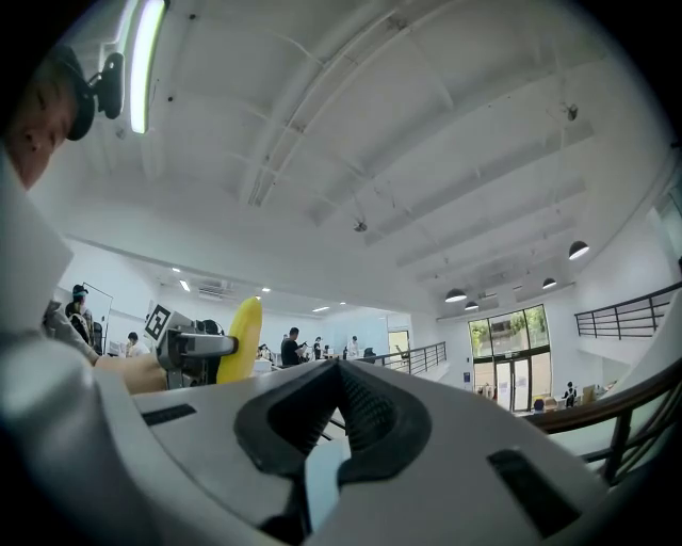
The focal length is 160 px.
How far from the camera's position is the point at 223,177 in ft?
6.12

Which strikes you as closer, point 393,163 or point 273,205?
point 393,163

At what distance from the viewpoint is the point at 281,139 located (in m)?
1.37

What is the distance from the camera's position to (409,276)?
5059 millimetres

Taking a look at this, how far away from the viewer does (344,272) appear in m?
3.35

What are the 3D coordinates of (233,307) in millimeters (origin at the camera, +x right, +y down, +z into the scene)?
(-4384, 1220, 5834)

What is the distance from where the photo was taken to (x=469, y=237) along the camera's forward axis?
10.626ft

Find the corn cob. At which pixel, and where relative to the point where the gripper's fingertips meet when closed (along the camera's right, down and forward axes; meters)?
(242, 342), offset (-0.132, 0.039, 0.091)

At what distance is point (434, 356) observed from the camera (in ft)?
17.63

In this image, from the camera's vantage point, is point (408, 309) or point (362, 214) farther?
point (408, 309)

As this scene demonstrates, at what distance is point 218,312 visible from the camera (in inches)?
213.28

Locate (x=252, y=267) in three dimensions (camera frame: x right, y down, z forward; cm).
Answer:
(-130.8, -15.6, 218.8)

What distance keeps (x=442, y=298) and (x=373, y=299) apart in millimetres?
4352

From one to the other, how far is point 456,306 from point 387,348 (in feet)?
12.15

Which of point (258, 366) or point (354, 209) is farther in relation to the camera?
point (258, 366)

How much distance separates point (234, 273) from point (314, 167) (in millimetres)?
1877

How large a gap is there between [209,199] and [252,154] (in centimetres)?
100.2

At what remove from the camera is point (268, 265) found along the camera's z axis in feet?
7.73
